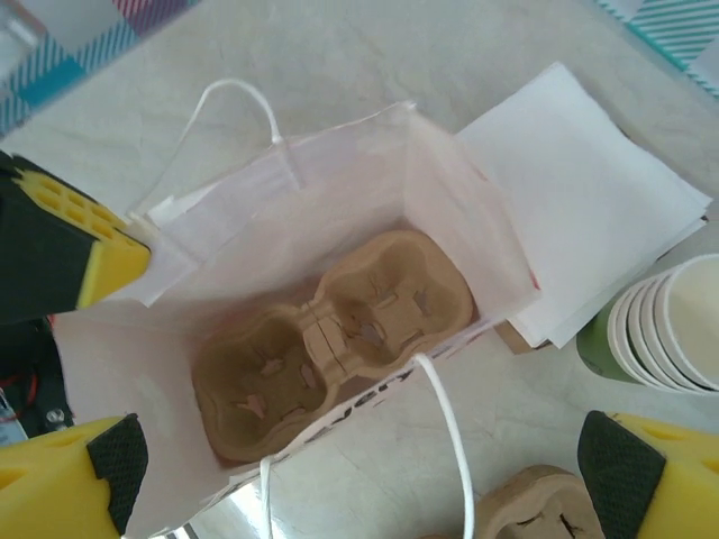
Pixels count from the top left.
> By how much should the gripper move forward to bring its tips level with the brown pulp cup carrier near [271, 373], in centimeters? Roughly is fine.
Around 24cm forward.
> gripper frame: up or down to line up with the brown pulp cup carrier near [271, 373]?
Move down.
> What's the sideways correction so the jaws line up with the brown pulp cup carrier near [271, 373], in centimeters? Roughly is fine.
Maybe 7cm left.
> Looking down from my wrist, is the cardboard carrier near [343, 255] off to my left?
Yes.
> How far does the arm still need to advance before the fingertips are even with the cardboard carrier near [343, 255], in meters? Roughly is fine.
Roughly 0.27m.
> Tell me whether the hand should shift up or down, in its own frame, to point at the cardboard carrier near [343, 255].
It's down.
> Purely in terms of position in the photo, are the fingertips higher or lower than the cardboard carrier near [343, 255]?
The fingertips are lower in the photo.
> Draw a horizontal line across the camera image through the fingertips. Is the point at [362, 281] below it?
No.
